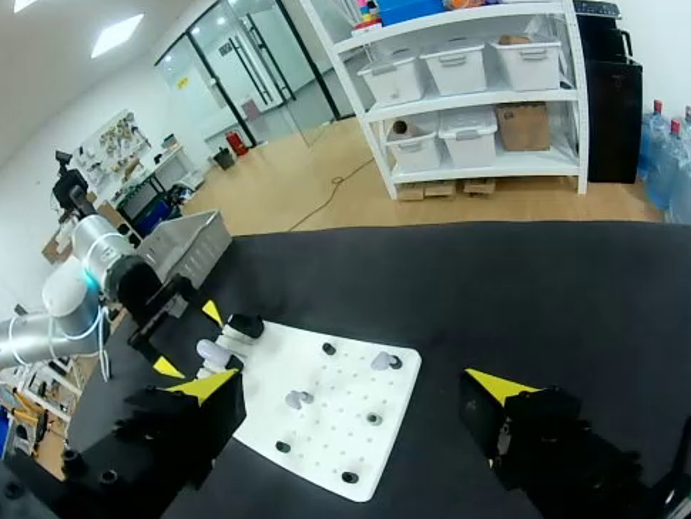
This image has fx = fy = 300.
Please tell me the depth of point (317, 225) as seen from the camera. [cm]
200.7 cm
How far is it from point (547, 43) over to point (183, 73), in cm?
477.3 cm
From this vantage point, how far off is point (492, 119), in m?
1.296 m
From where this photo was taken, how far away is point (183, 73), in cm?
351.7 cm
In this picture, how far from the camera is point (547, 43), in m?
0.761 m
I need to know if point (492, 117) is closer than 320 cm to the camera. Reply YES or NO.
YES
